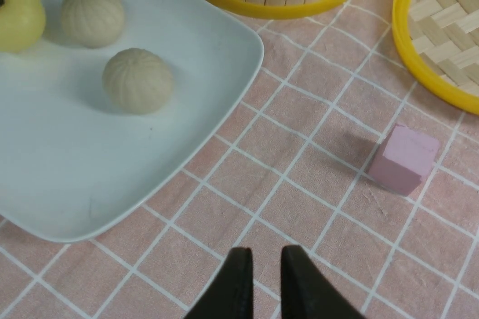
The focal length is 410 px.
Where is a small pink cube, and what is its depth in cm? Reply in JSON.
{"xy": [402, 164], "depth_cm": 29.6}
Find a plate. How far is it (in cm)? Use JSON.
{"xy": [63, 160], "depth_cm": 31.6}
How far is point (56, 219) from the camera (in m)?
0.29
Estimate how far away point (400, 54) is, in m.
0.38
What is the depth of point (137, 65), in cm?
31.0
